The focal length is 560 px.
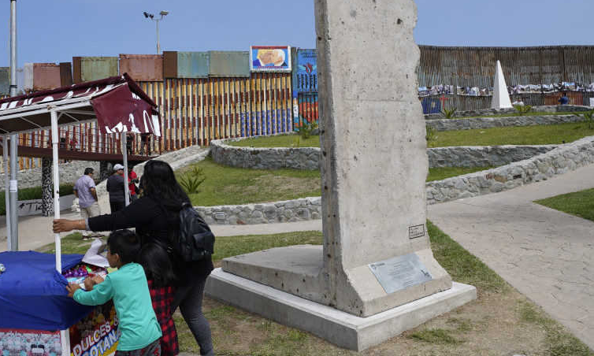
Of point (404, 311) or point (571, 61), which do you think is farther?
point (571, 61)

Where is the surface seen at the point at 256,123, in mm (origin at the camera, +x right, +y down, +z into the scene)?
(-2118, -2916, 29238)

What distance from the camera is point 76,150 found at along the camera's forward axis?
19.0m

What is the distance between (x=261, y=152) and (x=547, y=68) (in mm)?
19593

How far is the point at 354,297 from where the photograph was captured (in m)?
5.10

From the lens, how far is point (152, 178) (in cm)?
413

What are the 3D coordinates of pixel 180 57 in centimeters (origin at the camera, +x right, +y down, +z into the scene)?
(-597, -621, 2835)

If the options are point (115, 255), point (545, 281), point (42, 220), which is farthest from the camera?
point (42, 220)

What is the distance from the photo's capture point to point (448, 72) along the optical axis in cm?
2996

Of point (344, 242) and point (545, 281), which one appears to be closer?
point (344, 242)

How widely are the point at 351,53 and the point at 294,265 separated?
7.69ft

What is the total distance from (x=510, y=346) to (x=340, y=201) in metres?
1.86

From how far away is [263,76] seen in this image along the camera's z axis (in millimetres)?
29061

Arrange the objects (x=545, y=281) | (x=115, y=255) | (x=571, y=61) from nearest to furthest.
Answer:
1. (x=115, y=255)
2. (x=545, y=281)
3. (x=571, y=61)

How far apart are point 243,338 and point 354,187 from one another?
1746 mm

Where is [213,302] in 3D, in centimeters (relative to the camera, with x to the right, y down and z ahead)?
(-96, 141, 657)

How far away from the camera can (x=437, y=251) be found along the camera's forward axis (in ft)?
26.0

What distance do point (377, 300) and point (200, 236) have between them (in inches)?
74.6

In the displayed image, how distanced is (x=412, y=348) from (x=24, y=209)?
63.6 feet

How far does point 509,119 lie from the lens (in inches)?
832

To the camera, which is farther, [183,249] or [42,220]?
[42,220]

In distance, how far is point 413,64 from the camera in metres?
5.83

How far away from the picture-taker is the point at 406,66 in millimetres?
5756
